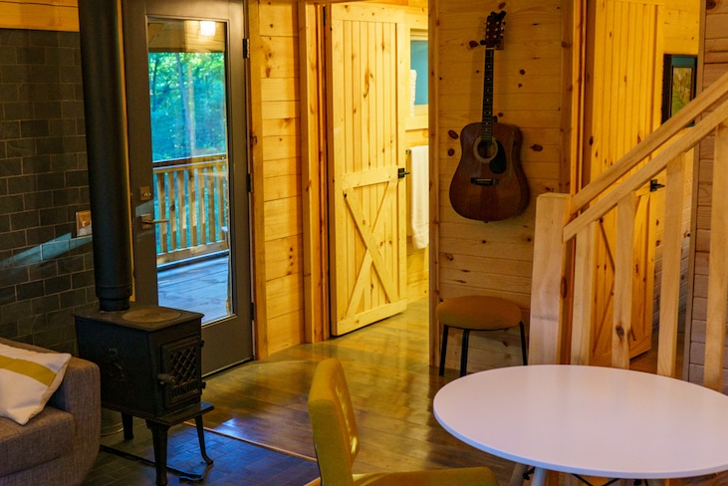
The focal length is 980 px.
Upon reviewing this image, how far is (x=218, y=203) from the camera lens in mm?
5079

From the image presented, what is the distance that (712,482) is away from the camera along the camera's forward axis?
266cm

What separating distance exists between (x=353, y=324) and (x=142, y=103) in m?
2.12

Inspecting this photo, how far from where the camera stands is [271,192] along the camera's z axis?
539 centimetres

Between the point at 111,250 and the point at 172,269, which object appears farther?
the point at 172,269

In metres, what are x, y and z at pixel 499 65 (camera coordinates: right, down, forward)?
(0.66, -0.87, 4.85)

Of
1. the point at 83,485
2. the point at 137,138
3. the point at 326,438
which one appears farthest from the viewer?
the point at 137,138

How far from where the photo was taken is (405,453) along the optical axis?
4105 mm

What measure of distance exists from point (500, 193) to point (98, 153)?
200 cm

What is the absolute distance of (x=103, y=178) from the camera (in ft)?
12.7

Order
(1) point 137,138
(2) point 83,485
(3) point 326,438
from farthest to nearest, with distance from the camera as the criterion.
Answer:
(1) point 137,138, (2) point 83,485, (3) point 326,438

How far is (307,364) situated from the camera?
211 inches

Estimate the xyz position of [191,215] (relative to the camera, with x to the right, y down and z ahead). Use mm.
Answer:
(-878, -140, 4920)

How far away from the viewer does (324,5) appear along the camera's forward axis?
5.56m

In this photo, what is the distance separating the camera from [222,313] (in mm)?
5192

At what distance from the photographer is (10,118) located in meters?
3.97

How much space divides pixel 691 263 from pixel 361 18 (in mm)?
3038

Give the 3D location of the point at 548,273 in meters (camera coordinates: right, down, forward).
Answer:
(0.52, 0.09, 2.81)

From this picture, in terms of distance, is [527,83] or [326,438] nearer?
[326,438]

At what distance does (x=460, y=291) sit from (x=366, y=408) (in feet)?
2.89

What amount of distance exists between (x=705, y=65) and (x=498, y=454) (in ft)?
5.57

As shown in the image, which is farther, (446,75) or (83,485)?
(446,75)

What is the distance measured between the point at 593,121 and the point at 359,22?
1.67 meters
